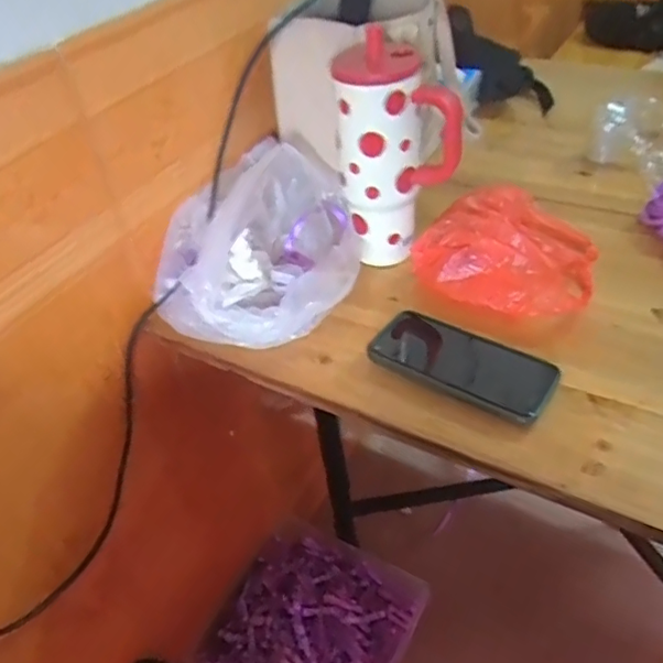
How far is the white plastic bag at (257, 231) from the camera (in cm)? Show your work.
Edge pixels: (262, 140), (262, 349)
True span ~ 22.0 cm
Span in the image = 349 - 140 = 209 px
Focal length ~ 620 px
Depth = focal length * true span / span in the image = 620 * 22.0 / 209 = 65.3 cm
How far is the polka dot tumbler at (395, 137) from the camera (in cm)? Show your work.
Edge pixels: (377, 24), (398, 264)
True span ~ 24.2 cm
Span in the image = sqrt((398 - 377)**2 + (264 - 24)**2) = 241 px
Depth = focal length * true span / span in the image = 620 * 24.2 / 241 = 62.3 cm
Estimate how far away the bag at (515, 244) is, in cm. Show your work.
Edge pixels: (411, 251), (597, 251)
True span ~ 19.5 cm
Span in the image = 597 - 411 = 186 px
Depth = focal length * true span / span in the image = 620 * 19.5 / 186 = 65.0 cm
